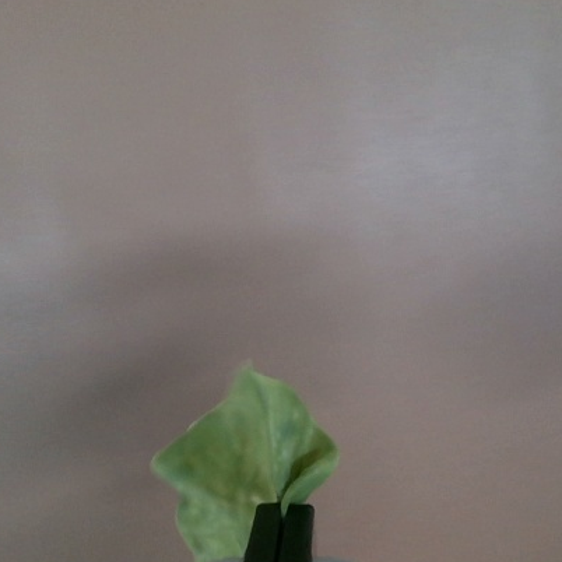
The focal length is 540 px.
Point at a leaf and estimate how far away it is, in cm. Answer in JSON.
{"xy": [256, 450], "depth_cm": 16.6}
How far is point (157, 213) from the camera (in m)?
0.400
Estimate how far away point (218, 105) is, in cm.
38.5
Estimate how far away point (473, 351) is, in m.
0.431
